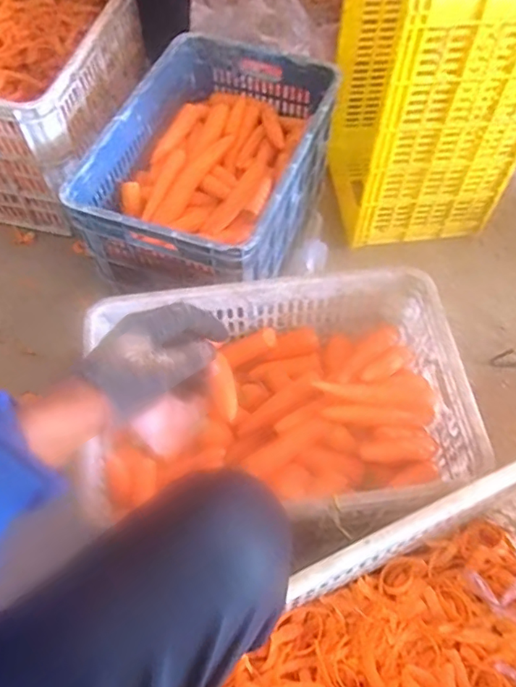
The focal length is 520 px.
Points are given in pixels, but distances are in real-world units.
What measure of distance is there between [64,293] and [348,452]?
0.714 m

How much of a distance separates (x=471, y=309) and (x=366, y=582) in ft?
2.132

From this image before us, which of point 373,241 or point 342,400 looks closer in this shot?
point 342,400

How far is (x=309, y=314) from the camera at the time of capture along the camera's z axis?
887 mm

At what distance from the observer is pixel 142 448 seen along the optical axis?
2.476 ft

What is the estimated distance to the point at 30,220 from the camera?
1.260 m

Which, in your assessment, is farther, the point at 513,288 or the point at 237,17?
the point at 237,17

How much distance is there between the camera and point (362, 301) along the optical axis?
2.866 feet

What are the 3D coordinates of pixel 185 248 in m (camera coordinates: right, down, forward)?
(-0.119, -0.151, 0.900)

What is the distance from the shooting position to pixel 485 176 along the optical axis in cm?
111.4

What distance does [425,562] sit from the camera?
0.767m

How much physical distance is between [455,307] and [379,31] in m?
0.614

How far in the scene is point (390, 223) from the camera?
1.178 meters

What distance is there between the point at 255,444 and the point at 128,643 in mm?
438

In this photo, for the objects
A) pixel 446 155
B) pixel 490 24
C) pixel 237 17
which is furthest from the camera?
pixel 237 17

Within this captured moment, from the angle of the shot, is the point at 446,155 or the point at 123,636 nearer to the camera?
the point at 123,636

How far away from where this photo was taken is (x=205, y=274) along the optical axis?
3.111 ft

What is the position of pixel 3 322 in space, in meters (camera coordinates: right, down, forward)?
(-0.537, -0.037, 1.128)

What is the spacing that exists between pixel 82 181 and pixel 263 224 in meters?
0.341

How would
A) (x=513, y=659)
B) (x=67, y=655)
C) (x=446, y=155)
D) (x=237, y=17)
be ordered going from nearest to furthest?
(x=67, y=655) < (x=513, y=659) < (x=446, y=155) < (x=237, y=17)

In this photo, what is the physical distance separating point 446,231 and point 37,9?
1.078 metres

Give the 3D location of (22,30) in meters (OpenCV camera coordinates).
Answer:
(-0.543, -0.708, 1.324)

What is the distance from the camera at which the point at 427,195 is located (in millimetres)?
1126
